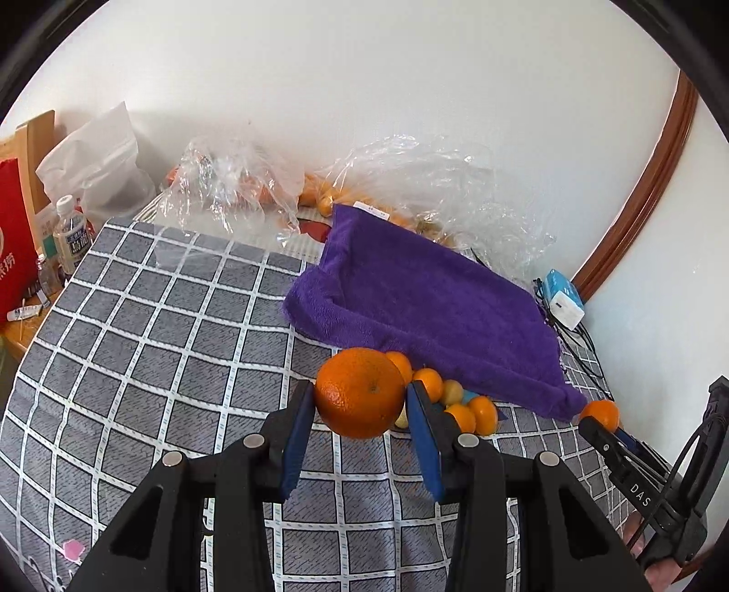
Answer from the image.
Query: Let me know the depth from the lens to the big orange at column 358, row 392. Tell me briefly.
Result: About 11 cm from the camera.
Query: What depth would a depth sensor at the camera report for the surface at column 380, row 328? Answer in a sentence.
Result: The surface at column 380, row 328 sits about 24 cm away.
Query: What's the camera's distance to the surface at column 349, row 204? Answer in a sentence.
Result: The depth is 41 cm.
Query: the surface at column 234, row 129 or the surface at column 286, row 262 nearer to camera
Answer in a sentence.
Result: The surface at column 286, row 262 is closer.
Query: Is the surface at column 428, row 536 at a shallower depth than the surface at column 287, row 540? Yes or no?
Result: No
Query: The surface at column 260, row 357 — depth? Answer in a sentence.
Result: Its depth is about 21 cm.
